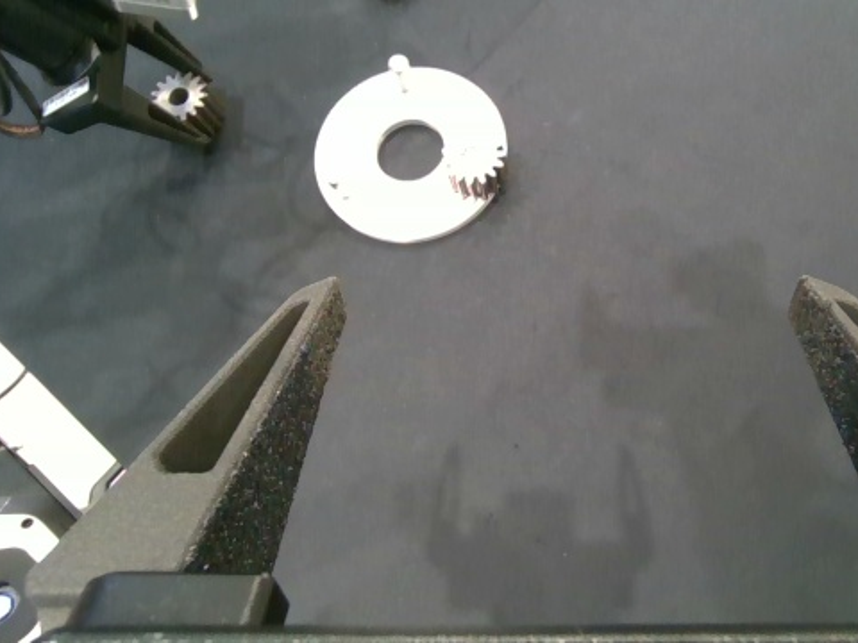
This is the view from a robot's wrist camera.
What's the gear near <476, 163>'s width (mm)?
38 mm
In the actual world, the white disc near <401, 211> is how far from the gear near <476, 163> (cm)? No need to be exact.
6 cm or so.
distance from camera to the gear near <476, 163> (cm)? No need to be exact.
Its depth is about 39 cm.
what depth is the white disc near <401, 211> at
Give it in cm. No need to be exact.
The depth is 40 cm.
